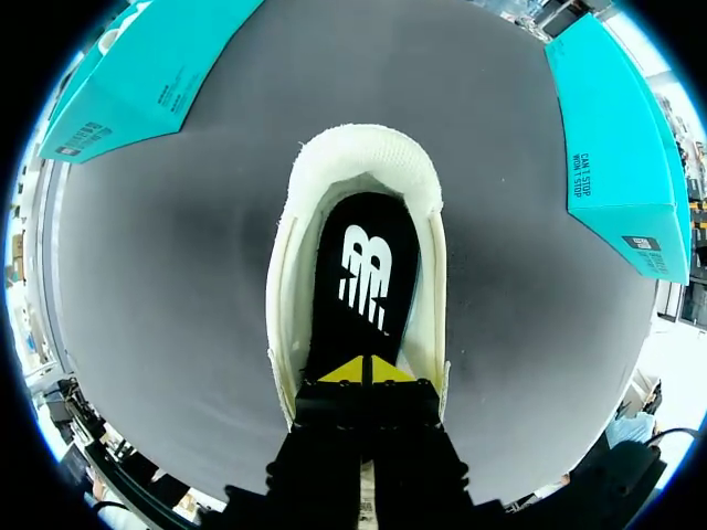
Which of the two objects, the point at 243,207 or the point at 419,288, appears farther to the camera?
the point at 243,207

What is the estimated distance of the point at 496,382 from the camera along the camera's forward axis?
198 mm

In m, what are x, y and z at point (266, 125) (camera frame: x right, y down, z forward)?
(-0.085, -0.122, 0.151)

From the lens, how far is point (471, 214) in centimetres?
17.2

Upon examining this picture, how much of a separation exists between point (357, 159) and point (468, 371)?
209 millimetres

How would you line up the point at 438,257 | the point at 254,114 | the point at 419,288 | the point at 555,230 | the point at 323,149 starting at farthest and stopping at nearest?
the point at 555,230, the point at 254,114, the point at 419,288, the point at 438,257, the point at 323,149

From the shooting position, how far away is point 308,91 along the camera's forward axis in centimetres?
14.9

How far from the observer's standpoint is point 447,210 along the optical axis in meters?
0.170

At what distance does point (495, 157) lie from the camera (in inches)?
6.54

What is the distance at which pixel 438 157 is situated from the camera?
0.538 feet

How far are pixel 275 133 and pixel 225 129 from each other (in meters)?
0.053

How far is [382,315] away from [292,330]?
54mm

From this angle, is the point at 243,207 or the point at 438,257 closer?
the point at 438,257

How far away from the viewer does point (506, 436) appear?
0.217 meters

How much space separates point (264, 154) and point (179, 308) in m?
0.165

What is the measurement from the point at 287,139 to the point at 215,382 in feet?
0.783

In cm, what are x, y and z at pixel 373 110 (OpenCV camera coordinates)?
(0.4, -13.1, 15.5)

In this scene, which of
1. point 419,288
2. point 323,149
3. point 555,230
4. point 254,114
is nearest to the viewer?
point 323,149

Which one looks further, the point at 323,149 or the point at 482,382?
the point at 482,382

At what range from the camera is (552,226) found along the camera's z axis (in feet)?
0.585

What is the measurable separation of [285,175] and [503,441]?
404mm

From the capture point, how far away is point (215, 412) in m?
0.186

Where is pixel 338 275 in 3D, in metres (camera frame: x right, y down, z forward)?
(-0.018, 0.002, 0.135)
